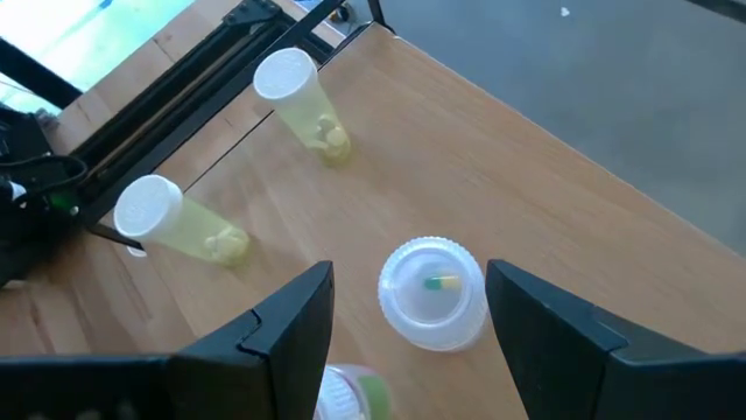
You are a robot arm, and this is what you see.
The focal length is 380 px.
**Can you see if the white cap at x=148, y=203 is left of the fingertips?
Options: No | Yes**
Yes

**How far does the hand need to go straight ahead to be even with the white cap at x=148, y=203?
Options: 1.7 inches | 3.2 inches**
1.7 inches

